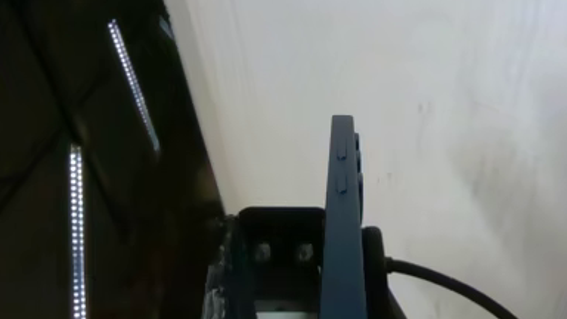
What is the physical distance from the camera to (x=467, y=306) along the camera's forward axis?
53.0 cm

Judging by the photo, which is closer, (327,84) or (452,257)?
(327,84)

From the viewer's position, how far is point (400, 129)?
15.52 inches

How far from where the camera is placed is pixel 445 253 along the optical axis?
0.48m

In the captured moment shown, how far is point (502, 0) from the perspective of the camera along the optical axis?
12.80 inches

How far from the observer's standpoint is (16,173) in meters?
0.72

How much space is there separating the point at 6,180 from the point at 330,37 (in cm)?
56.8

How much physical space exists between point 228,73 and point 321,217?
19.1 centimetres

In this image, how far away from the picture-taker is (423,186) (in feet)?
1.41

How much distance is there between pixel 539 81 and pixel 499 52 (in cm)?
4.5

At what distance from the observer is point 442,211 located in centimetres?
44.6

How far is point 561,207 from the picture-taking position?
43.4cm

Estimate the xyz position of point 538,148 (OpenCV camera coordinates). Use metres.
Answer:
(0.224, -0.010, 0.396)

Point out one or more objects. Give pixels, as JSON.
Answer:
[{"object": "phone", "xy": [341, 253]}]

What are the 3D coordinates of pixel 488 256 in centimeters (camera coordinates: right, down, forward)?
(21.6, 10.2, 47.9)

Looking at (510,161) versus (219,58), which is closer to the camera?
(219,58)

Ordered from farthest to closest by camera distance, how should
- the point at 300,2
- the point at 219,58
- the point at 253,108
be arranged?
the point at 253,108, the point at 219,58, the point at 300,2

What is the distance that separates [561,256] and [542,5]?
0.936ft
